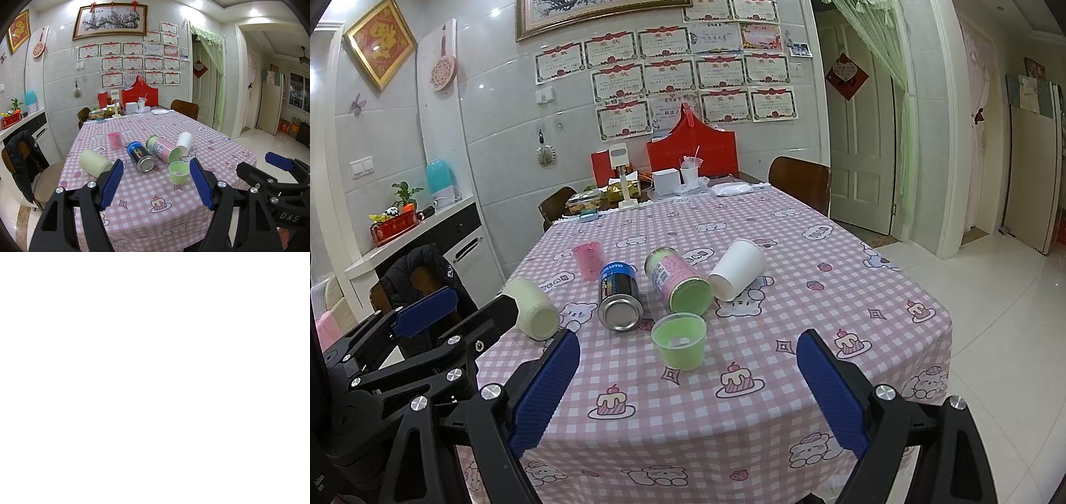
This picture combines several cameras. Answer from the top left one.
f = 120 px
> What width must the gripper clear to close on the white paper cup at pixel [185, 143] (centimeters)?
6.2 cm
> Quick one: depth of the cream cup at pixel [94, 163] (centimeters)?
31.0 cm
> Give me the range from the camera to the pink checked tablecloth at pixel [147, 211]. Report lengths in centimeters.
23.6 cm
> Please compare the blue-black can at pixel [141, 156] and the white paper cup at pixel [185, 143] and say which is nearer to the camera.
the blue-black can
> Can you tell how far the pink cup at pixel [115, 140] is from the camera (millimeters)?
480 mm
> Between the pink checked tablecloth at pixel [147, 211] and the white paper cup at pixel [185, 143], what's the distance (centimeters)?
28.5 cm
